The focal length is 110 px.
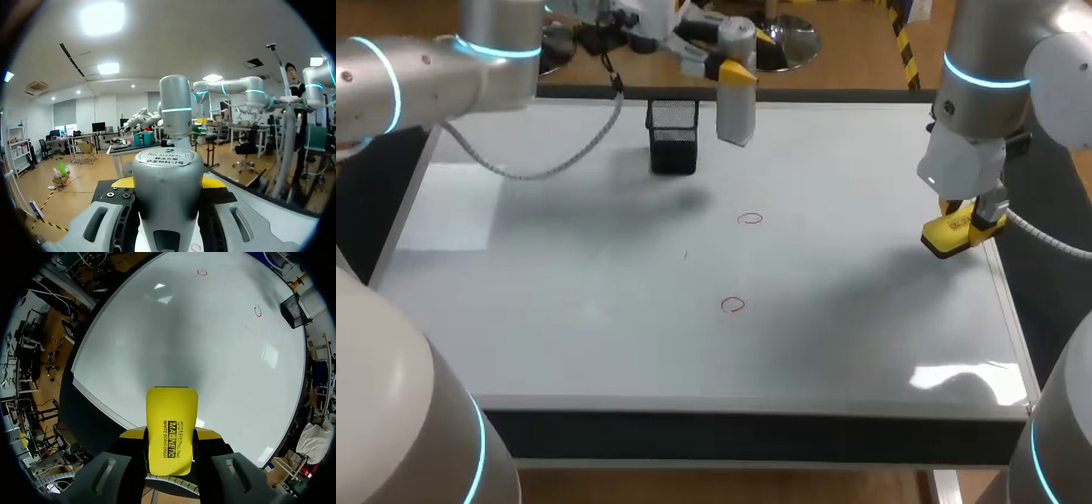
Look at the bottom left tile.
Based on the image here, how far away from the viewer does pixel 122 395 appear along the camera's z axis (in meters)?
0.179

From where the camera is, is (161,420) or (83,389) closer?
(161,420)

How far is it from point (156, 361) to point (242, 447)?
0.808 feet

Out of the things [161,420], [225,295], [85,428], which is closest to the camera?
[161,420]

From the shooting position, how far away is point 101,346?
18.0 cm

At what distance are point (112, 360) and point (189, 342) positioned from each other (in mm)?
139

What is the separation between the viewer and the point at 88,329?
18.2cm

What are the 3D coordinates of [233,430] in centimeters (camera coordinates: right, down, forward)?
(11.9, 9.4, 16.8)

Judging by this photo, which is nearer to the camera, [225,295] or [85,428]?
[225,295]

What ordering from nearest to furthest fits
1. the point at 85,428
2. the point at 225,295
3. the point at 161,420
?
the point at 161,420
the point at 225,295
the point at 85,428

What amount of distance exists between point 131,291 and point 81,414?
0.304m

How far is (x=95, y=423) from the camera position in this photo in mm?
184

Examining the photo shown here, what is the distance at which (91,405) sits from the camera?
18.4cm

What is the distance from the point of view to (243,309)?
161mm

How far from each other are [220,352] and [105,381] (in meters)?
0.210

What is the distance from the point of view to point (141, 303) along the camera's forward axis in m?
0.174

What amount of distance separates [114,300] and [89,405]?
0.789 feet

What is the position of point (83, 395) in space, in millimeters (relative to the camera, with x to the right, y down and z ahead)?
(-189, 31, 185)

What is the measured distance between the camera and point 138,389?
0.580 ft

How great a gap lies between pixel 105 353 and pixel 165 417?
0.556 feet

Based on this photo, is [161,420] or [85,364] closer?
[161,420]

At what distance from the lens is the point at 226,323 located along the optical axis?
166 mm

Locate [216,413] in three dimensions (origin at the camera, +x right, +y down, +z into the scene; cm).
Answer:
(7.6, 5.5, 17.0)
